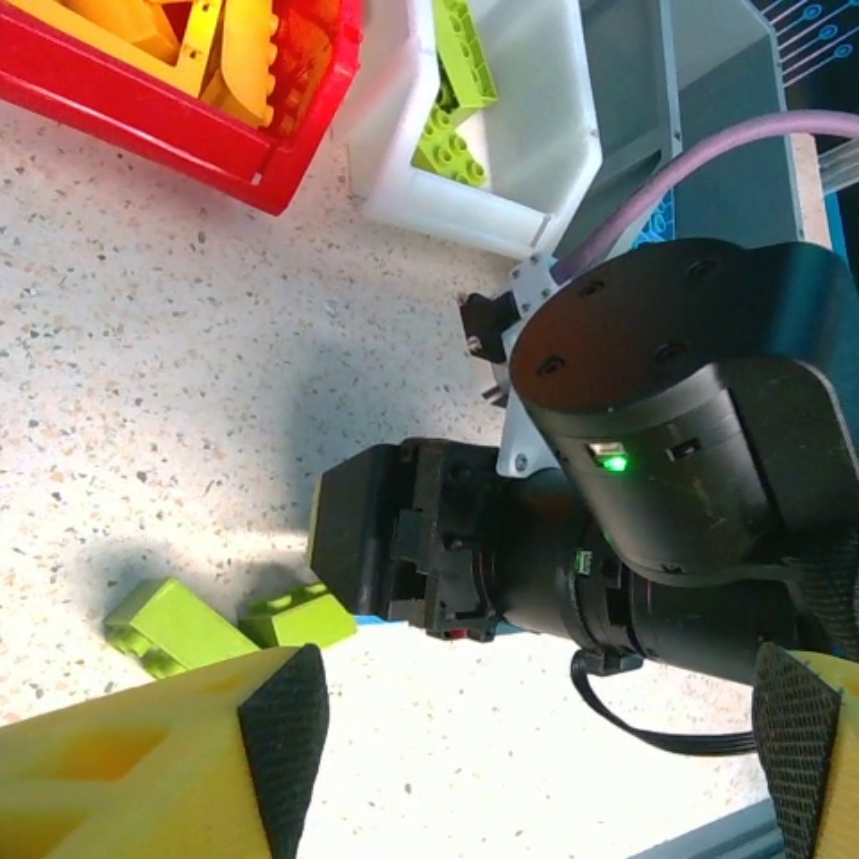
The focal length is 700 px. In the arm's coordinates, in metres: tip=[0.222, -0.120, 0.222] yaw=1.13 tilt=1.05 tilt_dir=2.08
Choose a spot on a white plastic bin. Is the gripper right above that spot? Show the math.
White plastic bin: pixel (537, 138)
Where the gripper would land: (101, 661)
Gap right in the picture ≈ 0.163 m
Gap up in the picture ≈ 0.286 m
Picture right, in the arm's axes = (cos(yaw), sin(yaw)) = (cos(1.13), sin(1.13)) = (0.427, 0.904)
Picture up, in the arm's axes = (-sin(yaw), cos(yaw)) = (-0.904, 0.427)
Move = gap right × picture right + gap up × picture up = 0.163 × (0.427, 0.904) + 0.286 × (-0.904, 0.427) = (-0.189, 0.269) m
Goal = tip + move = (0.222, -0.120) + (-0.189, 0.269) = (0.033, 0.149) m
Distance to move = √((-0.189)² + 0.269²) = 0.329 m
Lined up (within 0.02 m)? 0.329 ≥ 0.02, so no
